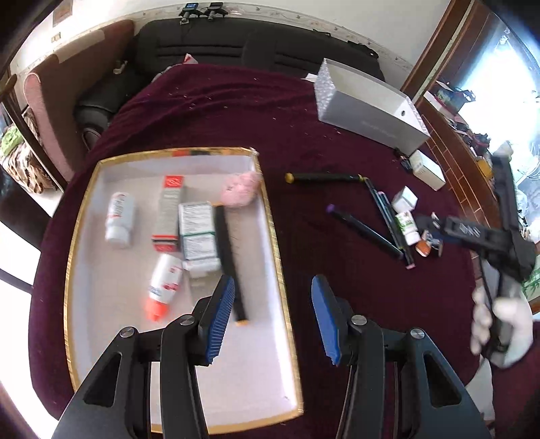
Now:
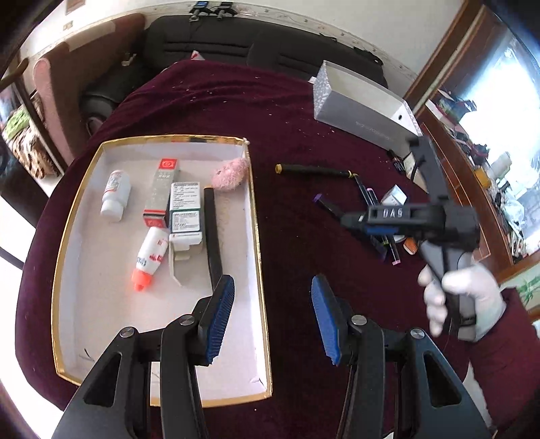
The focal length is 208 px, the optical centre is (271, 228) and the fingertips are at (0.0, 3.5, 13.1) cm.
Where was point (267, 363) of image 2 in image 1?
[296, 382]
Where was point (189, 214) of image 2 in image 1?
[202, 238]
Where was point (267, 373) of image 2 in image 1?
[296, 392]
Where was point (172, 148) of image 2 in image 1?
[176, 162]
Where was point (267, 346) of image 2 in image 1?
[295, 365]
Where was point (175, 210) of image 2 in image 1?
[187, 235]
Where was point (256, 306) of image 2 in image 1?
[280, 327]
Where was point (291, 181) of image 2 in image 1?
[302, 190]
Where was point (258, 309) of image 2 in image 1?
[284, 330]
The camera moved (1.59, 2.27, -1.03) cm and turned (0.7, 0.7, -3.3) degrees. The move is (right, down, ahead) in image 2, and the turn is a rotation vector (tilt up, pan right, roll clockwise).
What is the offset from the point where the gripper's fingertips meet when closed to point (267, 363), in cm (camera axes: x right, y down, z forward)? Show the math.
Same point in image 1: (296, 382)
Lens distortion: too large to triangulate
Depth ≈ 15.6 cm
Right of the camera ≈ -0.4 cm
Down from the camera ≈ 11.9 cm
Offset = (right, down, depth) - fingertips = (-0.4, 11.9, 15.6) - (0.0, 3.5, 13.1) = (-0.4, 8.4, 2.5) cm
If I closed now, would that point be between the fingertips? no
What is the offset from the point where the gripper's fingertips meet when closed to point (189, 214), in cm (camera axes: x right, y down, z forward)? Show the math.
Same point in image 1: (202, 238)
Lens distortion: small
Corrected for the turn = (202, 238) rotated by (-0.7, -0.7, 3.3) degrees = (199, 237)
Shift in y = 237 - 214 = 23 px
Pixels from centre = 237 - 228 = 9 px
Depth = (focal length * move down - pixels from centre * move ahead) / shift = (208 * 2.27 - 9 * (-1.03)) / 23 = (472.16 - (-9.27)) / 23 = 481.43 / 23 = 20.9 cm
Right of the camera ≈ -8.8 cm
Down from the camera ≈ -1.5 cm
Offset = (right, down, depth) - fingertips = (-8.8, -1.5, 20.9) - (0.0, 3.5, 13.1) = (-8.8, -5.0, 7.8) cm
If I closed now, would that point be between the fingertips? no
